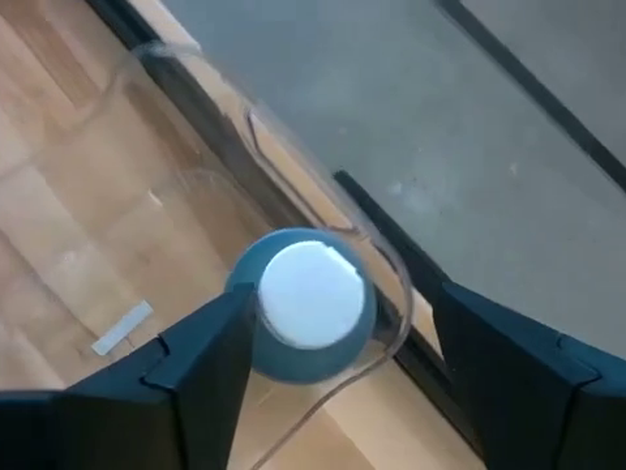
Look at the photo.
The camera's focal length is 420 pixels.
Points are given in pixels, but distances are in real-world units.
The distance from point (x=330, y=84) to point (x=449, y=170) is 0.44 meters.
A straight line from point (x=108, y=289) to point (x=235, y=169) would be 0.11 meters long.
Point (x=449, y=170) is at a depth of 1.26 meters.
